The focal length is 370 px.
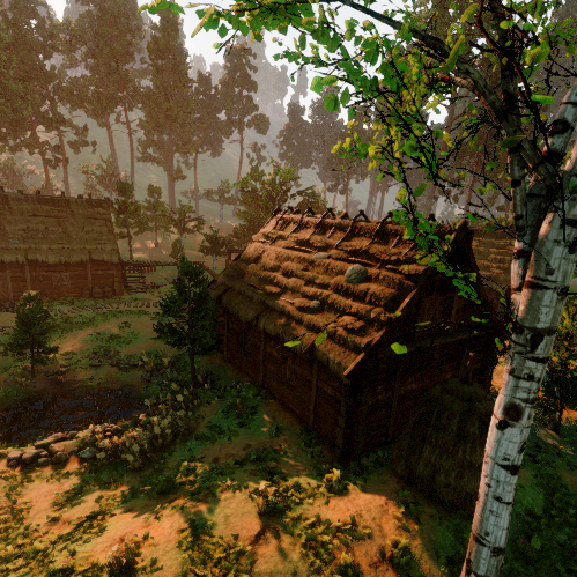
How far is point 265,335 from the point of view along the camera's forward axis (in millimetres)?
16480

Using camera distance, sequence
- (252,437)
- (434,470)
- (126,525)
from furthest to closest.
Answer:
(252,437) → (434,470) → (126,525)

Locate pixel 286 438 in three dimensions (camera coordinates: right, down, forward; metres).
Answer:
(-0.05, 5.49, 13.14)

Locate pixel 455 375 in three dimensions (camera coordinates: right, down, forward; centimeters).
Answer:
(691, 360, 1460)

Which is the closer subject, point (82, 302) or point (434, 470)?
point (434, 470)

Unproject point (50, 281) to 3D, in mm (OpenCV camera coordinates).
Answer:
(-18512, -420, 30616)

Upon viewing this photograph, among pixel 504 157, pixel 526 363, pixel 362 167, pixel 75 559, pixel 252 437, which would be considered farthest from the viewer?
pixel 362 167

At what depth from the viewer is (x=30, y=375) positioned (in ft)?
63.4

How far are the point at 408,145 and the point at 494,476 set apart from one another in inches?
200

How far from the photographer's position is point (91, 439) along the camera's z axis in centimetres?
1389

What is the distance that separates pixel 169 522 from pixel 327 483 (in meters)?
4.11

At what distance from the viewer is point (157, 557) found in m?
7.40

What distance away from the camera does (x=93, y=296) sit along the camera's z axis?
3137 centimetres

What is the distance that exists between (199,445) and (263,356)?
4.70m

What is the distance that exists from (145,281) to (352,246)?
25.4 meters

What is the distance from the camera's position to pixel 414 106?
4.86 meters

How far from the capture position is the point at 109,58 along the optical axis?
198 feet

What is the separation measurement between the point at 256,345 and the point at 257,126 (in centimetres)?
6179

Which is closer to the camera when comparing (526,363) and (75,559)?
(526,363)

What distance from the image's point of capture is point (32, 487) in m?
12.0

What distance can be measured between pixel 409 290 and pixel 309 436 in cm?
634

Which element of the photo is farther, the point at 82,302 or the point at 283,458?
the point at 82,302

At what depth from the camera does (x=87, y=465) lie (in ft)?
42.8
